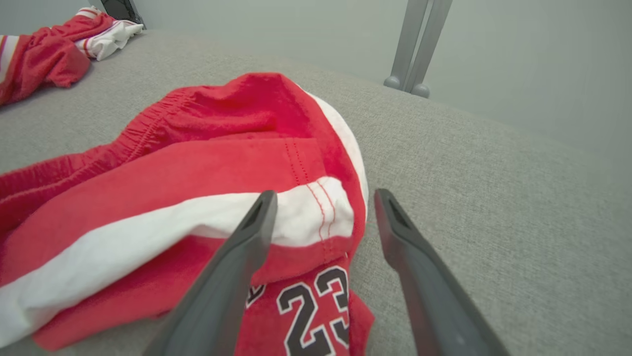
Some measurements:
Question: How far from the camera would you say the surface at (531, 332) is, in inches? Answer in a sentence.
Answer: The surface at (531, 332) is at a depth of 5.0 in.

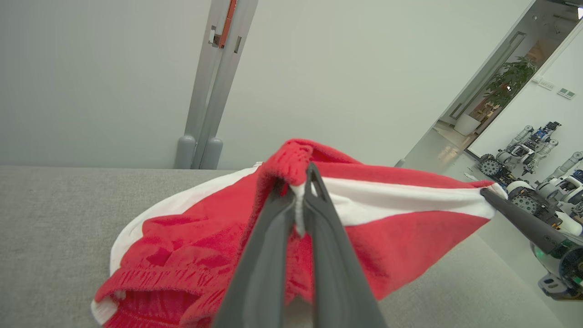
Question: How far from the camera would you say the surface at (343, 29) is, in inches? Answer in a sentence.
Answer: The surface at (343, 29) is at a depth of 21.2 in.

